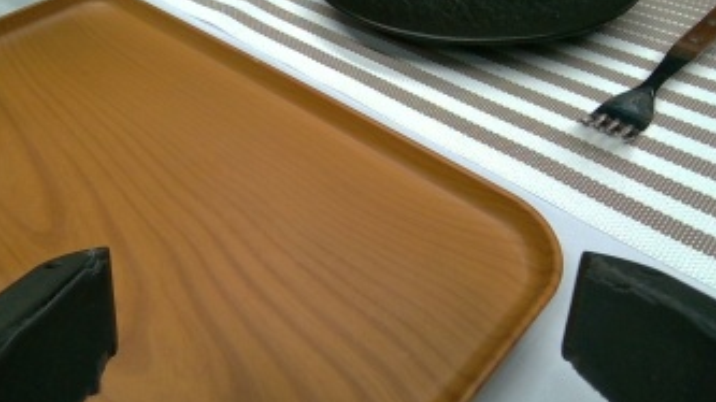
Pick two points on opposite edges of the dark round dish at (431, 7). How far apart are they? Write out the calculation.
Actual span: about 16.4 cm
Edges: (336, 7), (628, 7)
Apparent span = 628 - 336 = 292 px
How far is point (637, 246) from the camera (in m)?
0.188
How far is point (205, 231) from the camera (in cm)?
20.3
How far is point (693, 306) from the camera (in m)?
0.067
